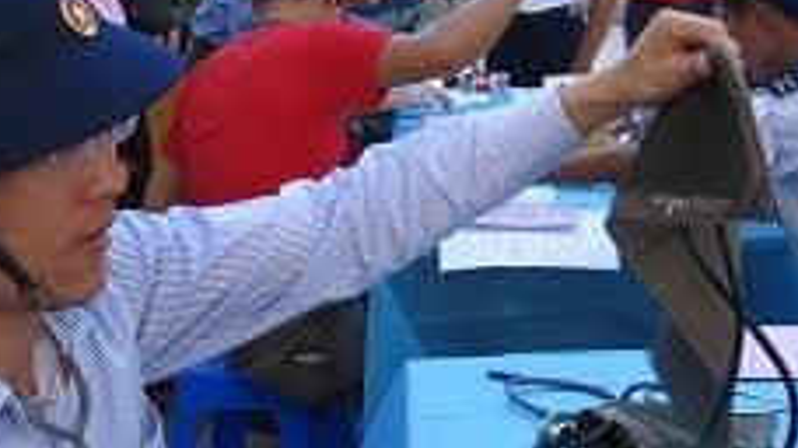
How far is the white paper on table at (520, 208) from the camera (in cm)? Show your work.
Edge pixels: (470, 222), (578, 222)
Real span ≈ 20.5 cm
Span in the image = 578 − 470 = 108 px
Focal length ≈ 1850 px
Depth = focal length × real span / span in the image = 1850 × 20.5 / 108 = 351.2 cm
